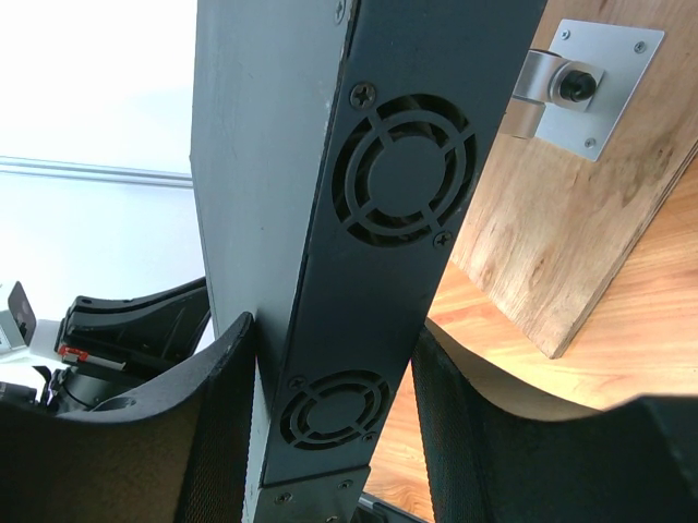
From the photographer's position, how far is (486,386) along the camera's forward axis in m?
0.079

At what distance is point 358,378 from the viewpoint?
0.128 meters

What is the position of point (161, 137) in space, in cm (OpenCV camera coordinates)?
(-39.9, -26.7, 92.1)

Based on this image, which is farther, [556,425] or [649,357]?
[649,357]

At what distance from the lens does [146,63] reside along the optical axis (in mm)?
706

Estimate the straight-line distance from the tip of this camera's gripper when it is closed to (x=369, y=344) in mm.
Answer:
30

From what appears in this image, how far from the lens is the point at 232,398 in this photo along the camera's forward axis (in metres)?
0.089

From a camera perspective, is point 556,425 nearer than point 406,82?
Yes

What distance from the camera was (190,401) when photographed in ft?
0.239

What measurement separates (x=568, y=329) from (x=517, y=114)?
193 millimetres

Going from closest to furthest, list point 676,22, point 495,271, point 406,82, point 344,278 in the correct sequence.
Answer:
1. point 406,82
2. point 344,278
3. point 676,22
4. point 495,271

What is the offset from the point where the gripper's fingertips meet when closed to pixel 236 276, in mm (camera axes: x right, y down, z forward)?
(-46, -13, 34)

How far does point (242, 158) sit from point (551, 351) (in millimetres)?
346

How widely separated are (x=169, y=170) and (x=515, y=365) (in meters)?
0.939

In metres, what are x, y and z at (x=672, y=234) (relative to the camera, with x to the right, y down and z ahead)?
(0.242, -0.018, 0.308)

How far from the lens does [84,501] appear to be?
0.046 metres

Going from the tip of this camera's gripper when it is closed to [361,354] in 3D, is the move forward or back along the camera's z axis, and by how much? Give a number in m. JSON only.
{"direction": "back", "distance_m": 0.027}

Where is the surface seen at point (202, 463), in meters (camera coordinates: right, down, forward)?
(-0.024, 0.035, 0.072)

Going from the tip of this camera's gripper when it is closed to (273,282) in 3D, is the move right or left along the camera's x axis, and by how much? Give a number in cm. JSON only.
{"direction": "left", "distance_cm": 1.9}

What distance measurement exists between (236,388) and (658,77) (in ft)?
1.210

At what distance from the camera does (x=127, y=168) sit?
102.1 centimetres

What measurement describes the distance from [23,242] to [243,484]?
3.475ft

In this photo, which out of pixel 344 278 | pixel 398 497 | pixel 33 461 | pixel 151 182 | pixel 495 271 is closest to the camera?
pixel 33 461

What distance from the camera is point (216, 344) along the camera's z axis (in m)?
0.109

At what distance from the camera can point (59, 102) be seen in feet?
2.581

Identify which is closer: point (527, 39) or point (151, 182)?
point (527, 39)
